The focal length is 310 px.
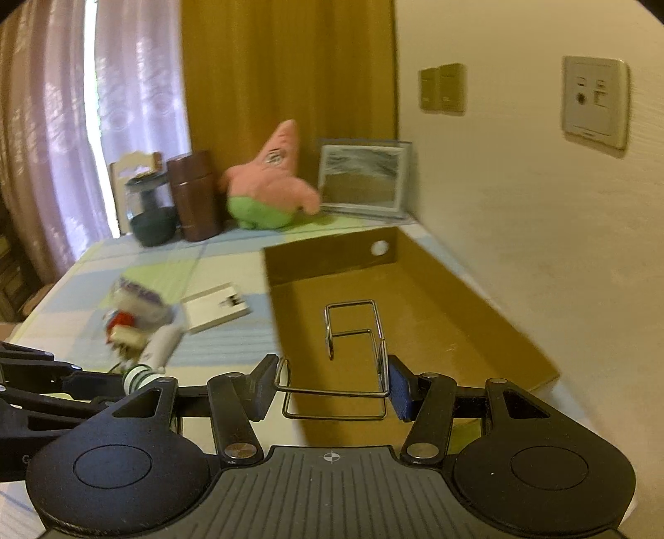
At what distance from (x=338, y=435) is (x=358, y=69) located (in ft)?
2.35

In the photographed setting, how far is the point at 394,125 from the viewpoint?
0.67 m

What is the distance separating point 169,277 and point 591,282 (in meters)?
0.61

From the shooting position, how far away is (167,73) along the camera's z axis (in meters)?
1.10

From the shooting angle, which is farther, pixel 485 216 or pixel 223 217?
pixel 223 217

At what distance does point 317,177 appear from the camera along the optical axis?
709mm

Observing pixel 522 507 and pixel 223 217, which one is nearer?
pixel 522 507

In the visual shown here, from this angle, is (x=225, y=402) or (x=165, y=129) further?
(x=165, y=129)

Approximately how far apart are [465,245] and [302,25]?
1.945 feet

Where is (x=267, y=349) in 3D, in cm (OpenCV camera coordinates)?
(-7.3, 7.2, 34.9)

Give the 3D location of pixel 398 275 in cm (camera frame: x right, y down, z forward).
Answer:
(10.2, -1.8, 46.4)

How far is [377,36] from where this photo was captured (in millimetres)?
540

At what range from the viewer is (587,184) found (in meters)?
0.21

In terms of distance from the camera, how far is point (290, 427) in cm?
25.8

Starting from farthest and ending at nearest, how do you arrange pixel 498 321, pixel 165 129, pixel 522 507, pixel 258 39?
pixel 165 129, pixel 258 39, pixel 498 321, pixel 522 507

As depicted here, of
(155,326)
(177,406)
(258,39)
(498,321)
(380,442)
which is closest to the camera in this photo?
(177,406)

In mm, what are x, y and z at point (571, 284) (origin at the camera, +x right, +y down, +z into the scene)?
(250, -2, 251)

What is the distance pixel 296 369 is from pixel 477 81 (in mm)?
453

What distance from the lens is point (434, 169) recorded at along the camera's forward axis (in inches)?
21.25

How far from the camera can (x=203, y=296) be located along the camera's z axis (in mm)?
447

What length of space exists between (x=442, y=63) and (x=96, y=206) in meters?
1.77

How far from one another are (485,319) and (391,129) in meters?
0.56

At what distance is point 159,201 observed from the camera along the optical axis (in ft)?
2.04
